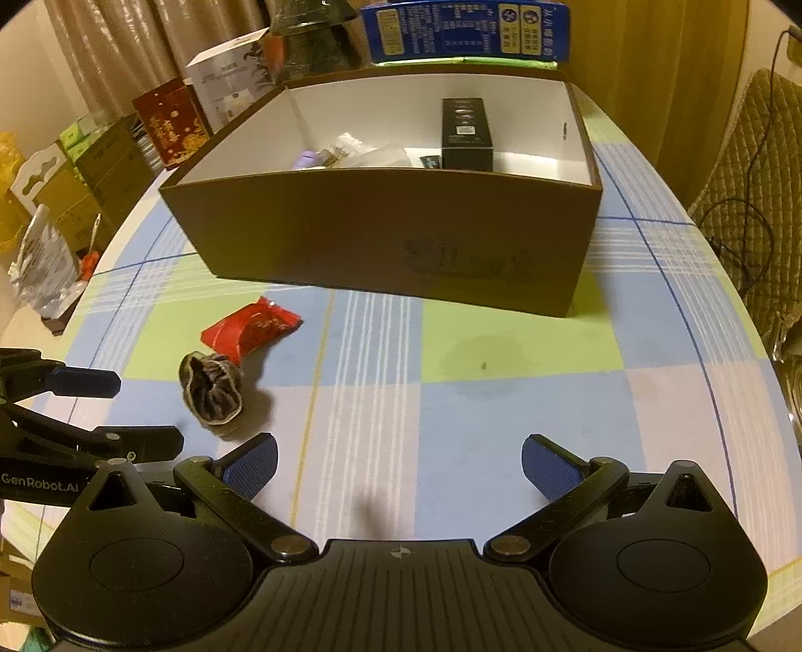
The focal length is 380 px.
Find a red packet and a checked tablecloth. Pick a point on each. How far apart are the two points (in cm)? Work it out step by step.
Red packet: pixel (251, 329), depth ≈ 26.6 cm
Checked tablecloth: pixel (502, 417), depth ≈ 23.0 cm
Gap across the image ≈ 18.6 cm
Depth gap = 26.6 - 23.0 = 3.6 cm
Straight-line distance = sqrt(gap across the image^2 + depth gap^2) = sqrt(18.6^2 + 3.6^2) = 18.9 cm
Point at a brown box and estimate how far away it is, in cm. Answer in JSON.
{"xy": [386, 241], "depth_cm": 24.9}
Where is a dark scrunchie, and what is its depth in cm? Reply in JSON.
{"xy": [213, 394], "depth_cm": 22.3}
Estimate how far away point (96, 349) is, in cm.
32.6
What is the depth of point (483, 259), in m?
0.24
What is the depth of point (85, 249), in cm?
89.2
